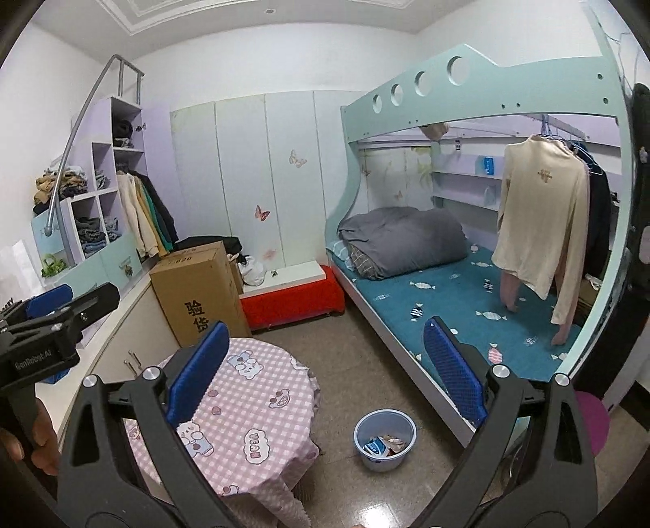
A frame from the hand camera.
Distance of the spot at pixel (339, 344) from the lens? Measure in m. No need to be exact. 1.7 m
Point to any bin, then give the depth in m. (384, 458), 0.7 m
